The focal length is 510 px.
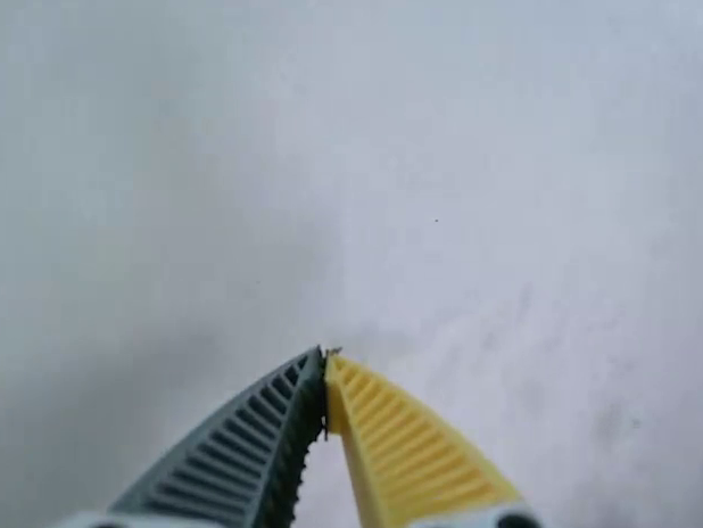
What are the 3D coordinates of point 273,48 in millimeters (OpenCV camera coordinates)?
(-33, -90, 216)

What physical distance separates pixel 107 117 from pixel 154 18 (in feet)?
0.17

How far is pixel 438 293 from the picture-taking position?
18.6 cm

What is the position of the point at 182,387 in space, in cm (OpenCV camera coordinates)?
(-5.5, 4.0, 16.9)

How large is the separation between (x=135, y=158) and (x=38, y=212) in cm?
3.9

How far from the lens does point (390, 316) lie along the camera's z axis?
0.18 metres

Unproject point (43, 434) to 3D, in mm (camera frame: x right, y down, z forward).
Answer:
(-96, 53, 161)

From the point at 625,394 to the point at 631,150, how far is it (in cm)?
10.0

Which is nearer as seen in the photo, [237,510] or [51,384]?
[237,510]

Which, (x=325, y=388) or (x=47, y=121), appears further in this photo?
(x=47, y=121)

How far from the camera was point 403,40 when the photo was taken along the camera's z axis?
0.732ft

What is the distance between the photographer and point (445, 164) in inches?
8.03

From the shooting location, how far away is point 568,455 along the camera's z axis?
0.560 feet

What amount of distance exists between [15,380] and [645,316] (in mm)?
218

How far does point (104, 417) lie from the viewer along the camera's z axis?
0.16m

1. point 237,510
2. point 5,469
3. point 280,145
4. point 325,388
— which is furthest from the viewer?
point 280,145

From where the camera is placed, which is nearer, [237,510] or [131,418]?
[237,510]

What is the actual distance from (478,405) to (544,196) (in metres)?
0.09

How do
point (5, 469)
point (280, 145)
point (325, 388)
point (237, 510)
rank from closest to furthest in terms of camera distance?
point (237, 510)
point (325, 388)
point (5, 469)
point (280, 145)

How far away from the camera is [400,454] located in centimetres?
9.5

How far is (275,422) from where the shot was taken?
0.10 meters

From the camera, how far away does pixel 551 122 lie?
214 mm

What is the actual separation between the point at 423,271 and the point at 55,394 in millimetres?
130
